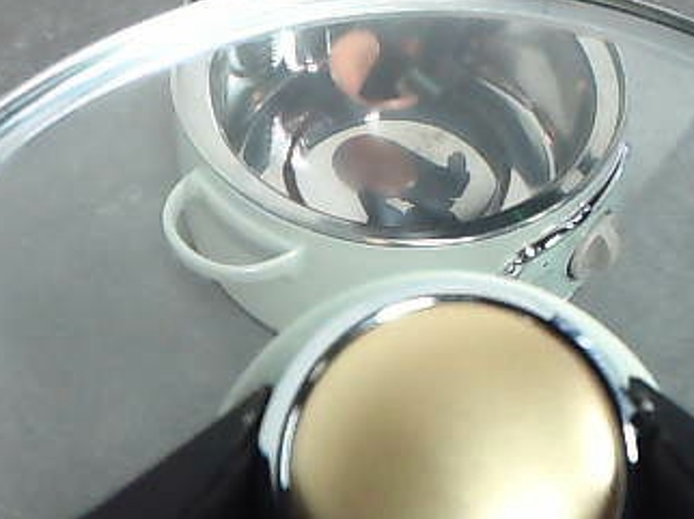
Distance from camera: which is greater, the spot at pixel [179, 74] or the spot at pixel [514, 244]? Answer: spot at pixel [514, 244]
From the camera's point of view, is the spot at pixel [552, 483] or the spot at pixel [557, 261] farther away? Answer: spot at pixel [557, 261]
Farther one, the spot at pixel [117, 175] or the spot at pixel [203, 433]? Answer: spot at pixel [117, 175]
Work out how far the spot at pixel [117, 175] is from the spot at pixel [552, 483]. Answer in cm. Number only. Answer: 51
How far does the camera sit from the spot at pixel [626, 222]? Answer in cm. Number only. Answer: 59
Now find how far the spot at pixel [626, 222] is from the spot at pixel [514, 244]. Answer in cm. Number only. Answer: 16
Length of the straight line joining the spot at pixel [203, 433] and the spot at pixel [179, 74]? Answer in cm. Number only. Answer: 11
